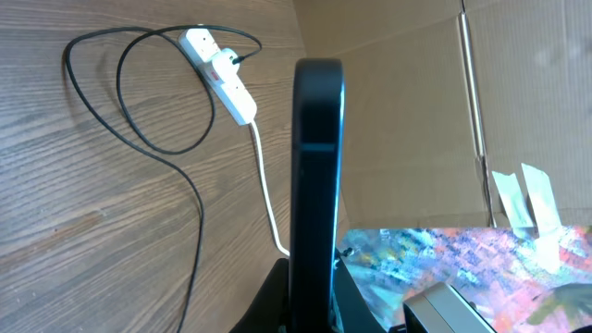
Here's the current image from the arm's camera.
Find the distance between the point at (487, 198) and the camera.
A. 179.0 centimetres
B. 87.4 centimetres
B
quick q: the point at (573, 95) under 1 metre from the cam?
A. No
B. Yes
B
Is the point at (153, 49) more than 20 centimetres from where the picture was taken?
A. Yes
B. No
A
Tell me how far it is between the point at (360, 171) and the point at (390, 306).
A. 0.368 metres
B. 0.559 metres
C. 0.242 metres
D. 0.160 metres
B
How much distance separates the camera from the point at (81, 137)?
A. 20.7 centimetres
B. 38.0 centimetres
B
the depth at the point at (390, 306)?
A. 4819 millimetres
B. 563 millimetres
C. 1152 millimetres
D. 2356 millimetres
C
